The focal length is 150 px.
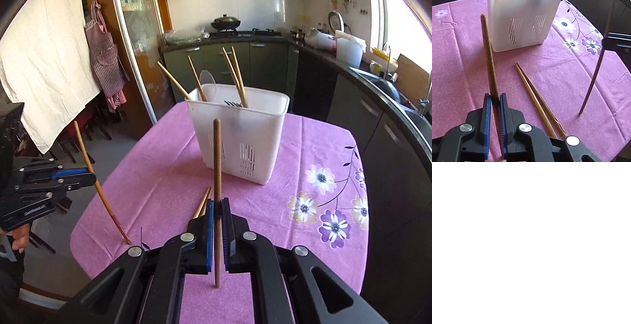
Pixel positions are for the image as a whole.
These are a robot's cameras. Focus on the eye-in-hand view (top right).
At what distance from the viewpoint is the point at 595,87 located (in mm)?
347

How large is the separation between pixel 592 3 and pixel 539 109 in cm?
72.6

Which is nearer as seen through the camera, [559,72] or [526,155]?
[526,155]

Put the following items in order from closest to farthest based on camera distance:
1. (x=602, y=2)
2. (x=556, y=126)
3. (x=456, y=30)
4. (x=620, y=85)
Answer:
(x=556, y=126), (x=456, y=30), (x=620, y=85), (x=602, y=2)

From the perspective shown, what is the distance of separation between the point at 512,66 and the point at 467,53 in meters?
0.10

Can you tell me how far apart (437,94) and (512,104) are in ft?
0.48

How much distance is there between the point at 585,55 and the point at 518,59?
0.19 m

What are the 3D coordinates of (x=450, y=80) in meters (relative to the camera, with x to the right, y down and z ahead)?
(-0.159, 0.001, 0.272)

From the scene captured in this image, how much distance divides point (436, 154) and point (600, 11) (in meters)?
0.90

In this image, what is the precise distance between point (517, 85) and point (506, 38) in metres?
0.10

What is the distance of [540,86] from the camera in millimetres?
315

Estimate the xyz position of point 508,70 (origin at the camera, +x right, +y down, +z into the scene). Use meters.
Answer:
(-0.048, -0.022, 0.316)

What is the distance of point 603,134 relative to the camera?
0.29 meters

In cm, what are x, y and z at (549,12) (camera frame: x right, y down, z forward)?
(4.1, -13.4, 28.4)

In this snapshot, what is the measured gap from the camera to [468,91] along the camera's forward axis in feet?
0.89

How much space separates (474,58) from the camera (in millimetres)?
311

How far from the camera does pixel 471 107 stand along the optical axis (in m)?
0.26

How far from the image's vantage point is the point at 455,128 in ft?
0.24

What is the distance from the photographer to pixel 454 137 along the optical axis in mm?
68

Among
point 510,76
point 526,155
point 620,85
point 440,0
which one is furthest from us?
point 440,0

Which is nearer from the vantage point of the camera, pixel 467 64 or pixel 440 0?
pixel 467 64

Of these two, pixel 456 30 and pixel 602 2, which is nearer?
pixel 456 30

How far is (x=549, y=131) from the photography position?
0.889 feet
